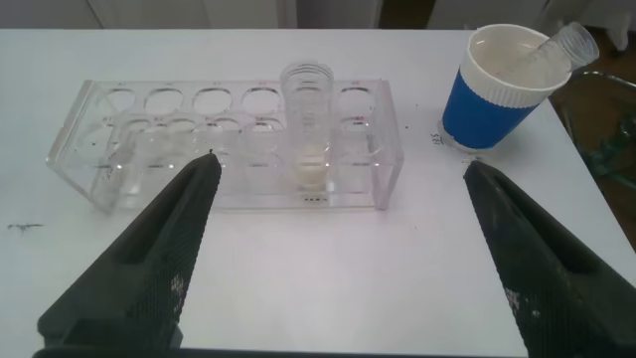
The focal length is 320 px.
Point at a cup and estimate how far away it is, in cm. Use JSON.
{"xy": [489, 105], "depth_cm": 25.0}
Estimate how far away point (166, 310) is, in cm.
8.1
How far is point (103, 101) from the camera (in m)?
0.24
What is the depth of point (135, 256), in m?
0.08
